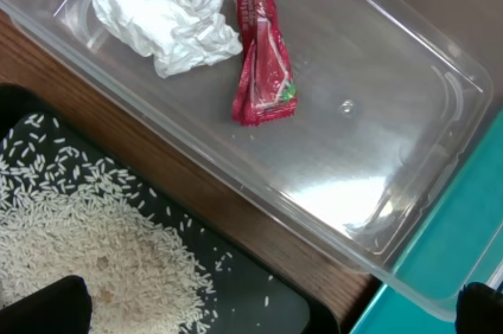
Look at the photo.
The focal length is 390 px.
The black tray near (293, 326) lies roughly 0.203 meters from the fingertips.
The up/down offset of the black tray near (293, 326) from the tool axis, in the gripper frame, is 0.157 meters down.
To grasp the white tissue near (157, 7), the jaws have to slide left.
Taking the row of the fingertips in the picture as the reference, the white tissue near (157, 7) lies above it.
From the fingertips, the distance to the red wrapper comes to 0.170 meters.
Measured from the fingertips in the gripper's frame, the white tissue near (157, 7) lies 0.068 meters to the left, 0.055 meters up and 0.166 meters forward.
